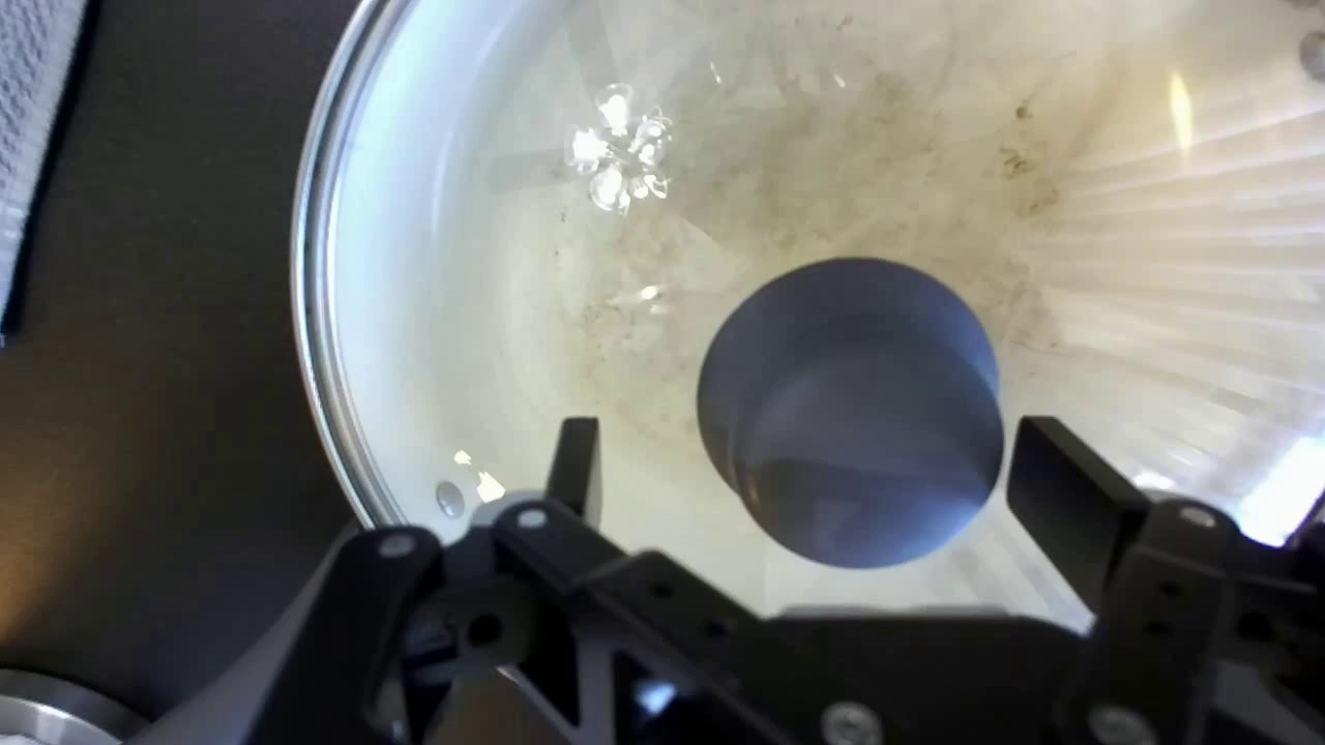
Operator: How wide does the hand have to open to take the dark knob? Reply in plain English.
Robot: The dark knob: about 60 millimetres.
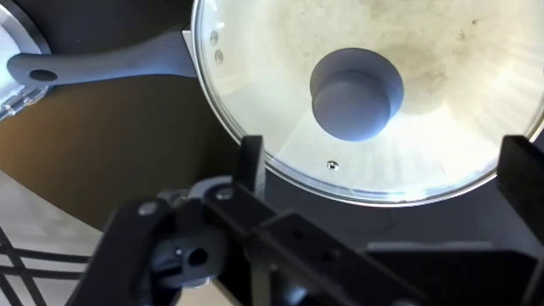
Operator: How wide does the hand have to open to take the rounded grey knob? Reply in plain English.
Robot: The rounded grey knob: about 64 millimetres.
